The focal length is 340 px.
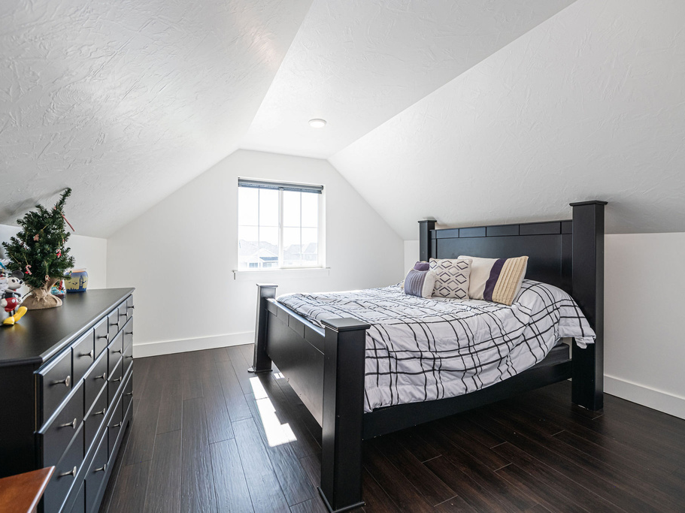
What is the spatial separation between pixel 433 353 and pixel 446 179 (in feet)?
6.58

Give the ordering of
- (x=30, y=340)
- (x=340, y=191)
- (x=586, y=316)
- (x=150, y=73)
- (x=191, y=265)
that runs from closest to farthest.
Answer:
(x=30, y=340), (x=150, y=73), (x=586, y=316), (x=191, y=265), (x=340, y=191)

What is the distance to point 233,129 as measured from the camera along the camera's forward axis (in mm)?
2836

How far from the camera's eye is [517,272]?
9.07 feet

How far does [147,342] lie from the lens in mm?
3659

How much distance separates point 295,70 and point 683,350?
3.36 metres

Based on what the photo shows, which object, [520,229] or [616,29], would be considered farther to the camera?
[520,229]

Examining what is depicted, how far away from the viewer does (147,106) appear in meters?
1.59

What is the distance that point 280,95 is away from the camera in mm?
2674

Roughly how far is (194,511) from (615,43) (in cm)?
296

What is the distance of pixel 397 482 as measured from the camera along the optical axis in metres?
1.75

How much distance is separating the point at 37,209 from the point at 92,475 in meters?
1.25

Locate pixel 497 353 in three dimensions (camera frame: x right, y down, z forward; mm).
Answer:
(981, 615, 2195)

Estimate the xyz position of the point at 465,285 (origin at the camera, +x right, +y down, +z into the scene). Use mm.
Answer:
(1066, 248, 3009)

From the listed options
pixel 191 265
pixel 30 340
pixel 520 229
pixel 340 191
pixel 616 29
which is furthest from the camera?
pixel 340 191

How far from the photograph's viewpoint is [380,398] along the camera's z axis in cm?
173

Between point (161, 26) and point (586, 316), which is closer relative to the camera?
point (161, 26)

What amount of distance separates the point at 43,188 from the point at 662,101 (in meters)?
3.07

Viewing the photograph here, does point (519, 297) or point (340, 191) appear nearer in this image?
point (519, 297)

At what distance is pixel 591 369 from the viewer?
8.47 ft

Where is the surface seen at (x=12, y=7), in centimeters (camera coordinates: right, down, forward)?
(-71, -54, 73)

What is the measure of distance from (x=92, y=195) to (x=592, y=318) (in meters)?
3.54

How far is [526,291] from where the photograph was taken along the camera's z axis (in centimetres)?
262
